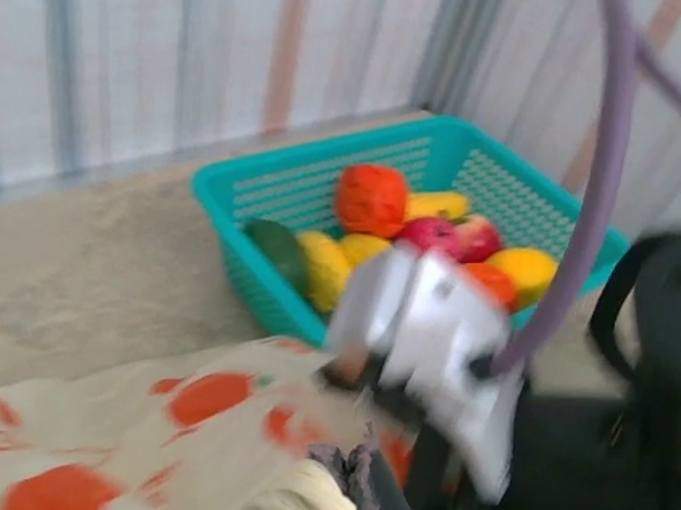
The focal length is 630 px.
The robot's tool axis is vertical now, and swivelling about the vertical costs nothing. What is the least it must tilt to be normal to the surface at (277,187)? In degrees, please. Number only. 86
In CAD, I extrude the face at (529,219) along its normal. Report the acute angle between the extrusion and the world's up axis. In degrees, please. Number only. 81
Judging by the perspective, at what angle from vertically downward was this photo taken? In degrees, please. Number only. 51
